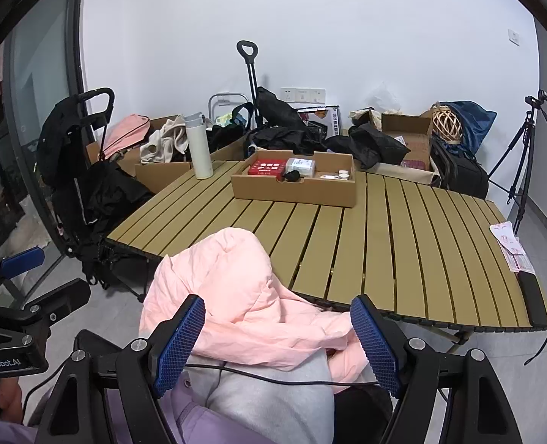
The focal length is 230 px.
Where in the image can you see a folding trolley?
(76, 160)

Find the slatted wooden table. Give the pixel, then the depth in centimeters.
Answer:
(415, 243), 43.5 centimeters

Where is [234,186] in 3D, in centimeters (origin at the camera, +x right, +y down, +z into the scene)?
(-10.3, -9.3, 60.3)

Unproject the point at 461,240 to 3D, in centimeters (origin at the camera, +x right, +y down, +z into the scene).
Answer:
(45.3, 3.8, 42.7)

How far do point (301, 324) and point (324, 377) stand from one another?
0.278 ft

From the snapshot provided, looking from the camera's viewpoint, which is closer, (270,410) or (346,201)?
(270,410)

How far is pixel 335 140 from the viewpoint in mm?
998

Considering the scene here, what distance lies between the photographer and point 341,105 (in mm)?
1109

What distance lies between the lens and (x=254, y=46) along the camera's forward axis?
91.1cm

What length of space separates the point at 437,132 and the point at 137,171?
1.507 metres

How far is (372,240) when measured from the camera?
1.491ft

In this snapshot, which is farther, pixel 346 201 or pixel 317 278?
pixel 346 201

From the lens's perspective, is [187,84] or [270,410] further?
[187,84]

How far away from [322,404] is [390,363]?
0.760ft

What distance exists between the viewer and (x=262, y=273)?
11.67 inches

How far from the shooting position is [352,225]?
0.500 meters

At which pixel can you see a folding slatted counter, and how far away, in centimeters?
(396, 236), 46.0 centimeters

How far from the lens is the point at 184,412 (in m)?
0.151

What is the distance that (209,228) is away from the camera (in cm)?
52.6

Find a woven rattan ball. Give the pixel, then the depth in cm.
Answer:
(446,124), 82.3 cm

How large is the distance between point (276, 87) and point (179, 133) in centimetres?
61.1
